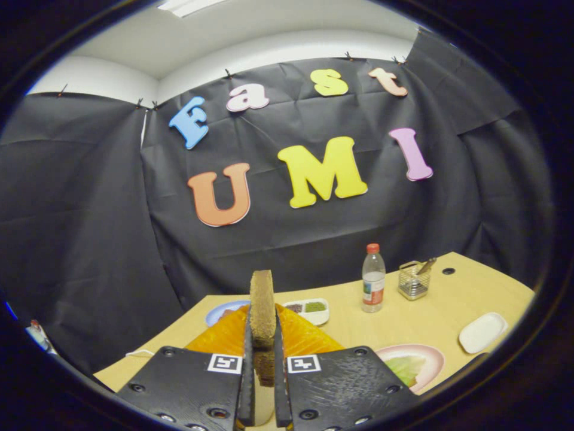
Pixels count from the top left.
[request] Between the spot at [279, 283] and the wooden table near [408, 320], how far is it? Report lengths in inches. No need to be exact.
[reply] About 24 in
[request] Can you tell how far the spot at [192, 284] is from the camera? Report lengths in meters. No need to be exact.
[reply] About 0.83 m
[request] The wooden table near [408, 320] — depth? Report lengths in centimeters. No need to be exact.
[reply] About 35 cm
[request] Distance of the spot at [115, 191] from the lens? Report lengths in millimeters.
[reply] About 610 mm
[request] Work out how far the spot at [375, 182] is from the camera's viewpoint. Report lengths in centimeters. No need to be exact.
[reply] About 81 cm
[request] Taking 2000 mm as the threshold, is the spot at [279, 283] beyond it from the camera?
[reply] No
